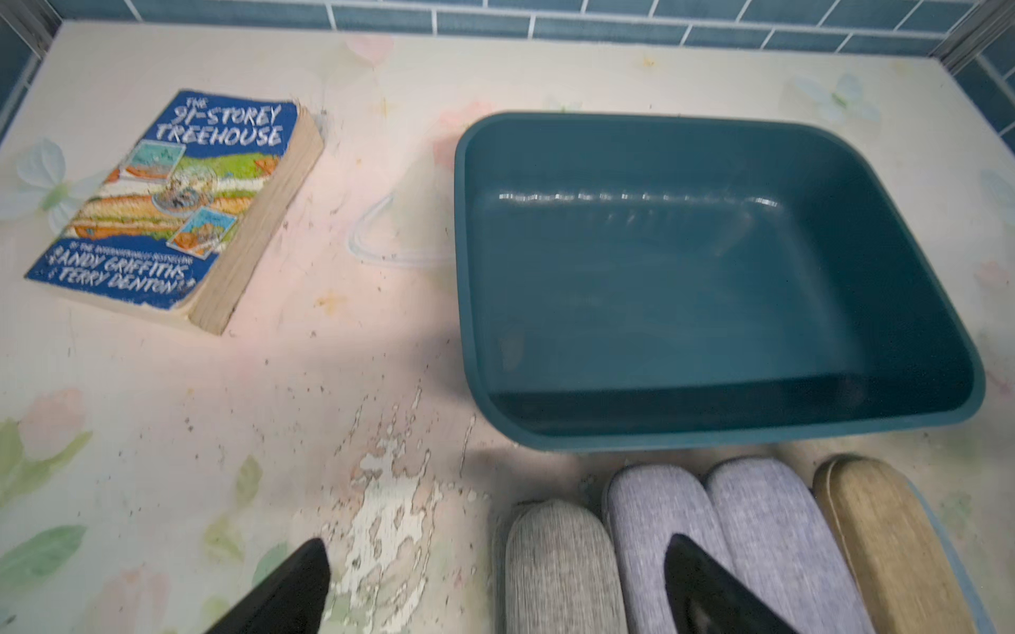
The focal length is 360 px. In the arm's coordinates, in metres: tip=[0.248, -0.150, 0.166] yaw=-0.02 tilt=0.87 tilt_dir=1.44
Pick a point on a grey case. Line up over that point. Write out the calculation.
Grey case: pixel (554, 571)
Spot straight below the gripper: (468, 510)
Error right in the picture ≈ 0.039 m
Error up in the picture ≈ -0.024 m
Picture right, in the arm's axes = (cos(yaw), sin(yaw)) = (cos(-0.02), sin(-0.02)) = (1.000, -0.020)
Picture up, in the arm's axes = (-sin(yaw), cos(yaw)) = (0.020, 1.000)
Move = error right × picture right + error up × picture up = 0.039 × (1.000, -0.020) + (-0.024) × (0.020, 1.000) = (0.039, -0.025) m
New position = tip + move = (0.248, -0.150) + (0.039, -0.025) = (0.287, -0.175) m
Distance to move = √(0.039² + (-0.025)²) = 0.046 m
Lined up to begin with (within 0.02 m)? 0.046 ≥ 0.02, so no
